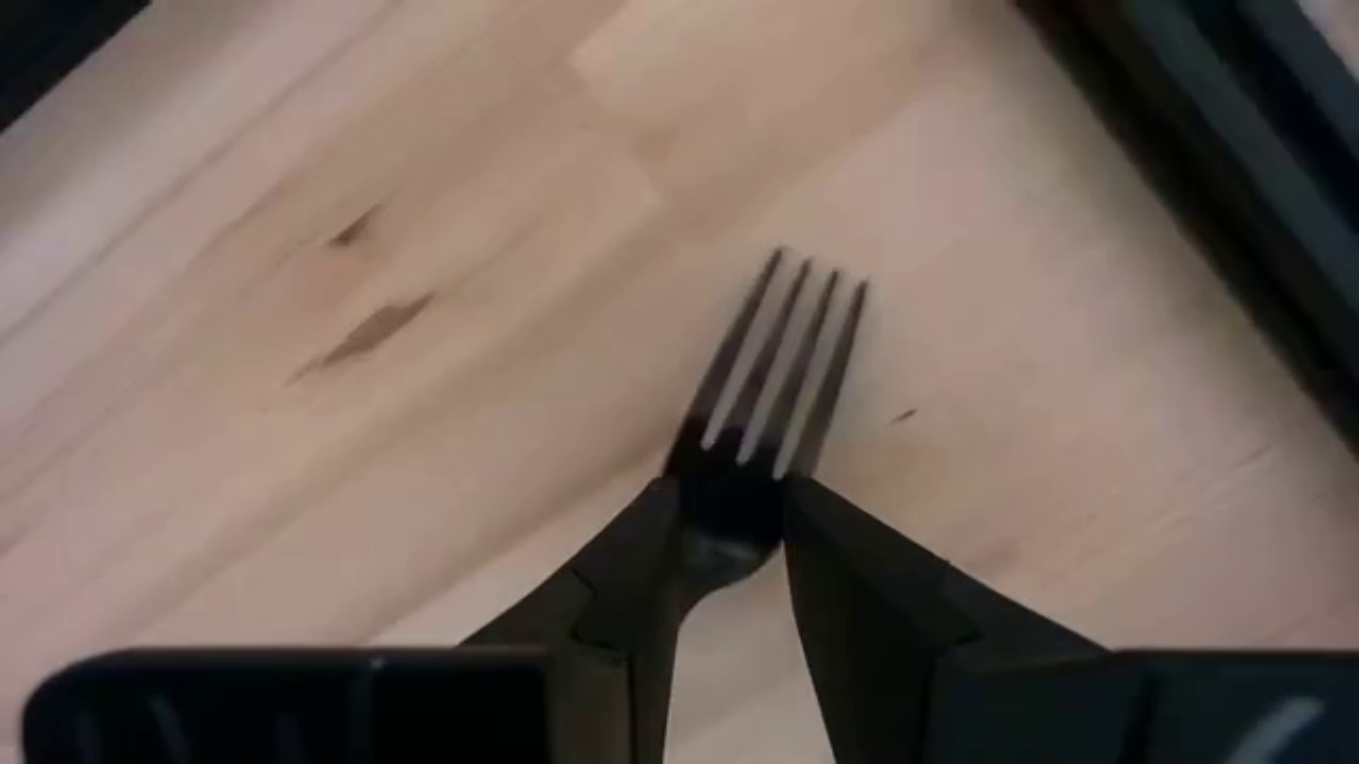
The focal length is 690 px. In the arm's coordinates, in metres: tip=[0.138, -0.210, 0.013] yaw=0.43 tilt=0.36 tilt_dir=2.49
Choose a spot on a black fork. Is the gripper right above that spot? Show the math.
Black fork: pixel (729, 493)
Where the gripper would land: (743, 495)
Error right in the image ≈ -0.002 m
Error up in the image ≈ 0.000 m
Image right, in the arm's axes = (cos(yaw), sin(yaw)) = (cos(0.43), sin(0.43)) = (0.909, 0.417)
Image up, in the arm's axes = (-sin(yaw), cos(yaw)) = (-0.417, 0.909)
Move = error right × image right + error up × image up = -0.002 × (0.909, 0.417) + 0.000 × (-0.417, 0.909) = (-0.002, -0.001) m
Goal = tip + move = (0.138, -0.210) + (-0.002, -0.001) = (0.136, -0.211) m
Distance to move = √((-0.002)² + (-0.001)²) = 0.002 m
Lined up (within 0.02 m)? 0.002 < 0.02, so yes
